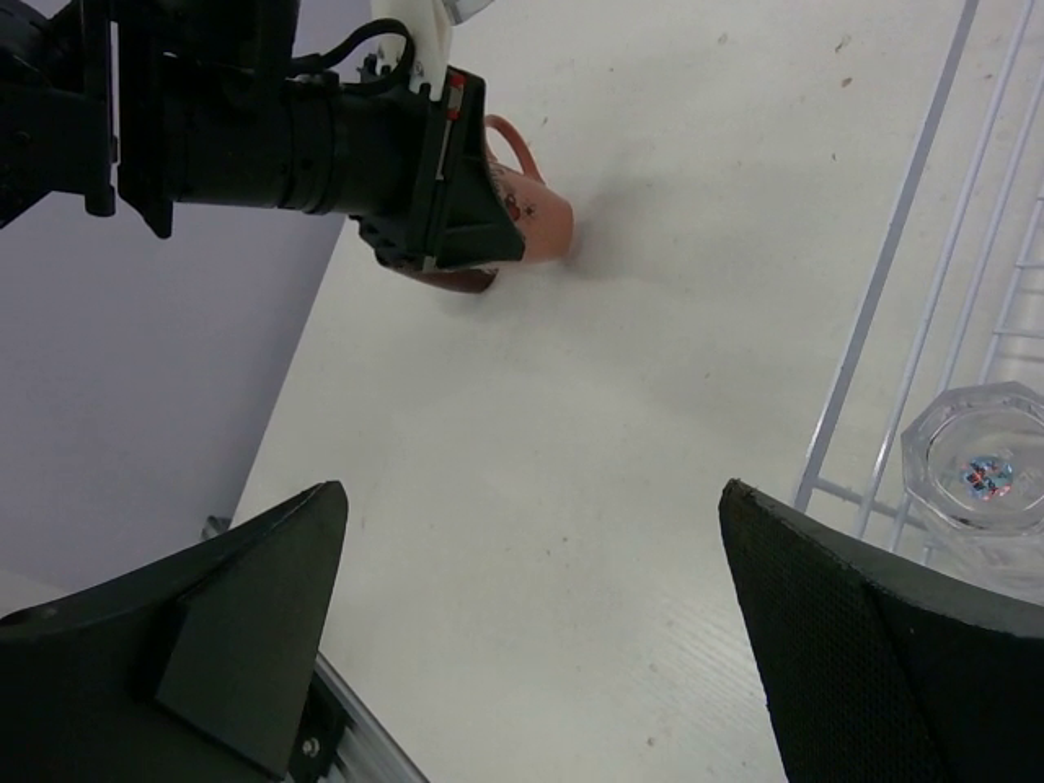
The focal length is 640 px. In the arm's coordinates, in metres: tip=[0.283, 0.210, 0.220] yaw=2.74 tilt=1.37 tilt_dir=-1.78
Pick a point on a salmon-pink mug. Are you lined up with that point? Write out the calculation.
Salmon-pink mug: at (539, 211)
Going straight down, the gripper lands at: (845, 577)
Error right in the image ≈ -0.120 m
Error up in the image ≈ 0.231 m
Image right, in the arm's axes = (cos(yaw), sin(yaw)) = (cos(2.74), sin(2.74)) = (-0.920, 0.391)
Image up, in the arm's axes = (-sin(yaw), cos(yaw)) = (-0.391, -0.920)
Move = error right · image right + error up · image up = -0.120 · (-0.920, 0.391) + 0.231 · (-0.391, -0.920) = (0.020, -0.259) m
New position = tip + move = (0.283, 0.210) + (0.020, -0.259) = (0.303, -0.049) m
Length of the move = √(0.020² + (-0.259)²) = 0.260 m
Lined up (within 0.02 m)? 0.260 ≥ 0.02, so no
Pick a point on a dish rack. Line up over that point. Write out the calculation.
Dish rack: at (951, 309)
Going straight down, the gripper lands at: (845, 577)
Error right in the image ≈ 0.068 m
Error up in the image ≈ 0.110 m
Image right, in the arm's axes = (cos(yaw), sin(yaw)) = (cos(2.74), sin(2.74)) = (-0.920, 0.391)
Image up, in the arm's axes = (-sin(yaw), cos(yaw)) = (-0.391, -0.920)
Move = error right · image right + error up · image up = 0.068 · (-0.920, 0.391) + 0.110 · (-0.391, -0.920) = (-0.106, -0.075) m
New position = tip + move = (0.283, 0.210) + (-0.106, -0.075) = (0.177, 0.135) m
Length of the move = √((-0.106)² + (-0.075)²) = 0.130 m
Lined up to begin with (within 0.02 m)? 0.130 ≥ 0.02, so no
